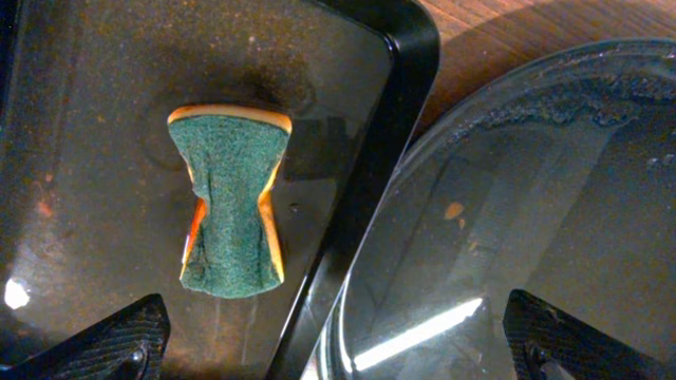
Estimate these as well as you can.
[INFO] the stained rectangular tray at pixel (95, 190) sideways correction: left by 5.1 inches
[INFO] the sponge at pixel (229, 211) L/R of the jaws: left
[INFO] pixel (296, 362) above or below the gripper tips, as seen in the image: below
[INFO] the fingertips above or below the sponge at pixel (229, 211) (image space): below
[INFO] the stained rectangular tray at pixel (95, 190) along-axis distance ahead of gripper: 3.6 inches
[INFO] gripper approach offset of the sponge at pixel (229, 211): 2.7 inches
